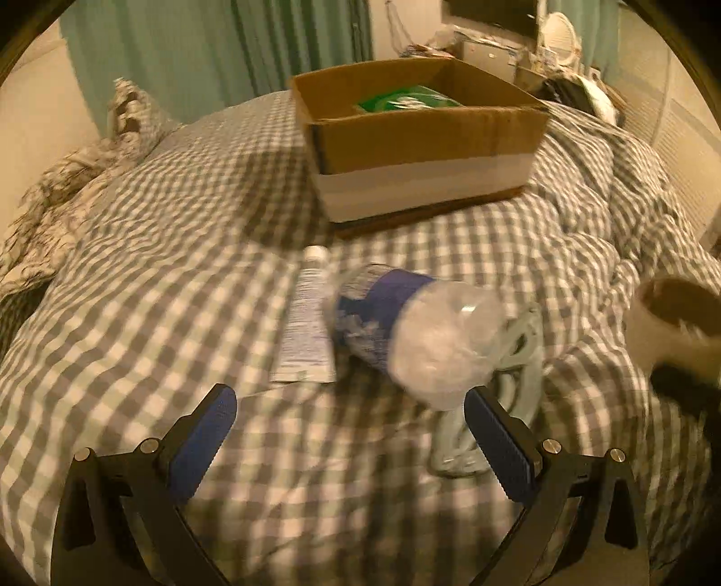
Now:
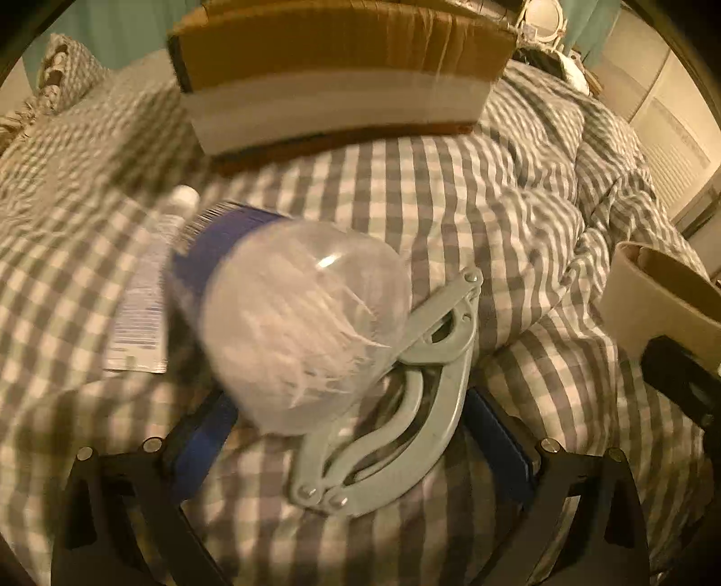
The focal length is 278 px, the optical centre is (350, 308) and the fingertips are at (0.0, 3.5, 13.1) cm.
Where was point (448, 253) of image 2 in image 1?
[517, 296]
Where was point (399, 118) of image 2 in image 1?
[471, 193]
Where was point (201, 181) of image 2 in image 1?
[324, 241]
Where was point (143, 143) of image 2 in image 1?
[259, 202]
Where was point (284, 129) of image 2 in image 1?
[393, 206]
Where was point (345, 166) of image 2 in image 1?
[438, 234]
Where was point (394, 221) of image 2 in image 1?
[479, 275]
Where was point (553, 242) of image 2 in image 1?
[591, 279]
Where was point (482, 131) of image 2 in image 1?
[531, 190]
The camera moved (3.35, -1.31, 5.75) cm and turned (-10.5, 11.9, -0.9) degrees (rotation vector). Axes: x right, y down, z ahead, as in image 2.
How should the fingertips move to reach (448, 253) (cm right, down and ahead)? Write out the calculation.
Match in image 1: (517, 296)
Lens distortion: too large to triangulate
Depth by eye ≈ 14.4 cm
Right of the camera ≈ 5.4 cm
Down from the camera ≈ -3.1 cm
From the fingertips = (right, down, depth) - fingertips = (5.4, -3.1, 14.4) - (0.0, 3.5, 13.1) = (5.4, -6.6, 1.3) cm
Between the fingers? no
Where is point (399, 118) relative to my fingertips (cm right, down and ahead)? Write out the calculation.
Match in image 1: (471, 193)
Lens distortion: too large to triangulate
Depth by eye ≈ 15.5 cm
Right of the camera ≈ 3.4 cm
Down from the camera ≈ -13.0 cm
From the fingertips = (right, down, depth) - fingertips = (3.4, -13.0, 15.5) - (0.0, 3.5, 13.1) = (3.4, -16.5, 2.4) cm
Between the fingers? no
